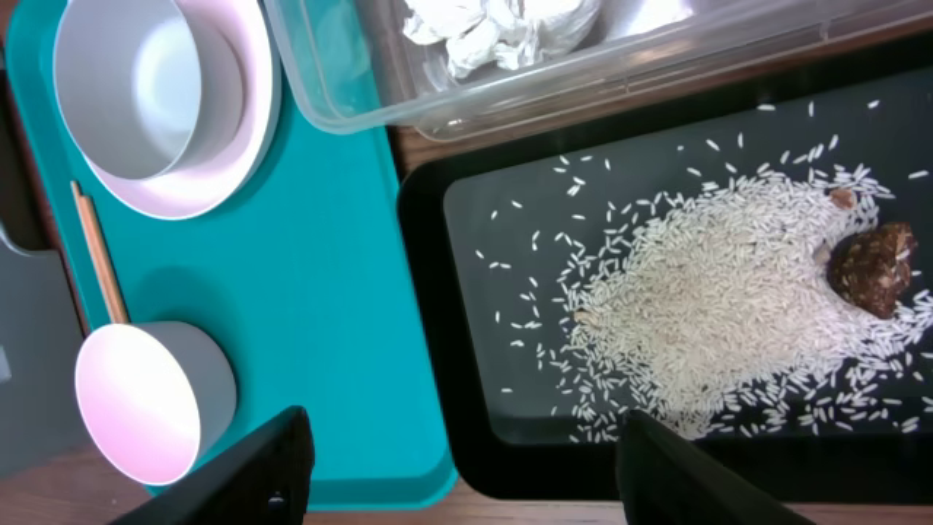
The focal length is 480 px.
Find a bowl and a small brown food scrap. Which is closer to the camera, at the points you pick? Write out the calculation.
Bowl: at (147, 79), depth ~ 33.0 cm
Small brown food scrap: at (869, 264), depth ~ 19.7 cm
Compare the depths: 19.7 < 33.0
Answer: small brown food scrap
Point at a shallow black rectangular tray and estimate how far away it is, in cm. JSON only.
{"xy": [869, 467], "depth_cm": 21.6}
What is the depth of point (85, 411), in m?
0.34
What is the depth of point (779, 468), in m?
0.23
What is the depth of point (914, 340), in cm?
21.5
